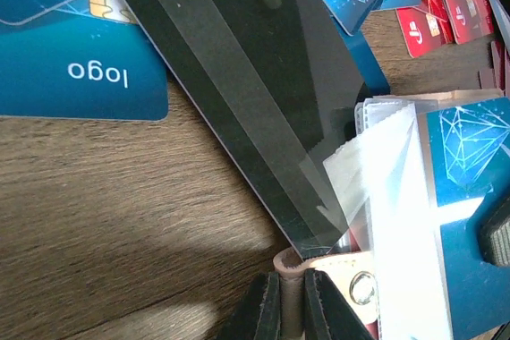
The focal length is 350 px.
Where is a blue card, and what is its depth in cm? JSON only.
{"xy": [80, 63], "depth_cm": 7.3}
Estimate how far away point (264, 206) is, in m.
0.101
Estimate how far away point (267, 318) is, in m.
0.067
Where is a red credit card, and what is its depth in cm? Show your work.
Position in the image: (426, 32)
Endpoints: (420, 10), (433, 49)
Size in the image = sqrt((433 - 420)^2 + (49 - 10)^2) = 41 px
Actual size ≈ 1.9 cm
Depth = focal length * actual size / size in the image = 350 * 1.9 / 41 = 16.2 cm
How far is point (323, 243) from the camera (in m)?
0.099
